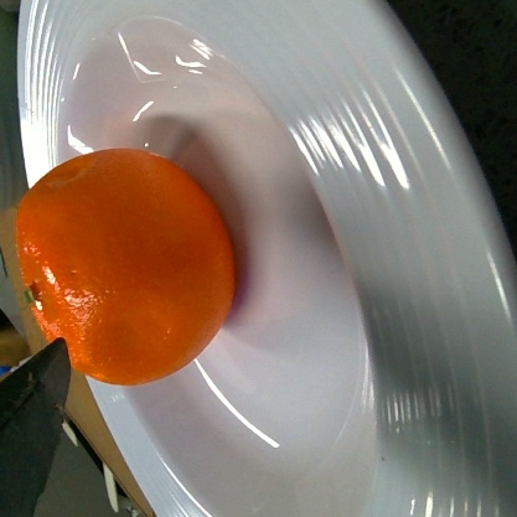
Question: What would you say the width of the orange is?
Answer: 6.0 cm

Question: please estimate depth for the plate near column 277, row 445
Answer: 15.6 cm

Question: Estimate the camera's range to the orange.
Answer: 13.0 cm

